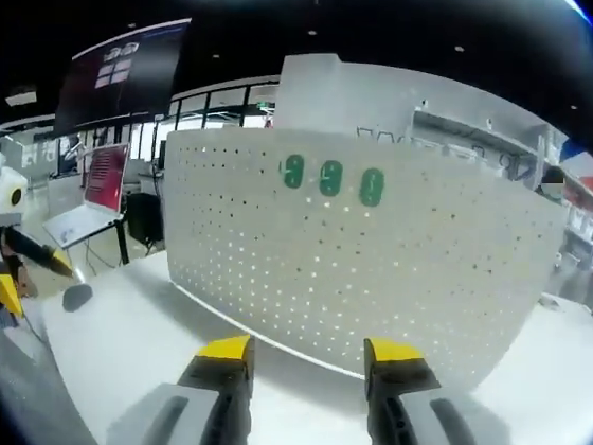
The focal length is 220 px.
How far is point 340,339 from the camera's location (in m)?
0.315

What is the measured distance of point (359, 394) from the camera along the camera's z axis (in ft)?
0.916

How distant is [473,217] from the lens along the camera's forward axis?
0.204m

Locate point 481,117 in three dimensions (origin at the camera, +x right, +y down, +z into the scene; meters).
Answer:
(2.219, -1.338, 1.806)

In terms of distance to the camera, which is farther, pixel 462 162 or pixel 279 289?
pixel 279 289

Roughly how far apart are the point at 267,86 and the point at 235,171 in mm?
4004

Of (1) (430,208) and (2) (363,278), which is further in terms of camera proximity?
(2) (363,278)

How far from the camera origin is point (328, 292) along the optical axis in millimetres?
307

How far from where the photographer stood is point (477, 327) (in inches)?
8.49

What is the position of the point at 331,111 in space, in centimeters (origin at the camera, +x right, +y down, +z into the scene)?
(42.6, -138.4, 253.2)

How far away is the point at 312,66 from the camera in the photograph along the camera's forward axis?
7.938ft

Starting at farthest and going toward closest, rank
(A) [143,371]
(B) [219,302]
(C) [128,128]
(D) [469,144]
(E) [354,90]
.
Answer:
(C) [128,128], (E) [354,90], (D) [469,144], (B) [219,302], (A) [143,371]

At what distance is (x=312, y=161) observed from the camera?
0.914 ft

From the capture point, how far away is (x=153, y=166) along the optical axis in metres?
2.522

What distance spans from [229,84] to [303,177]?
4.605 metres

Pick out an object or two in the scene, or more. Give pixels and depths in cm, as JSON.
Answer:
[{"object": "pegboard", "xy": [377, 282], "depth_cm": 27.2}]

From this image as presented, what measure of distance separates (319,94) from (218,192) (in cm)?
269.2

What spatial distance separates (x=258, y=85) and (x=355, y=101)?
210.4 cm
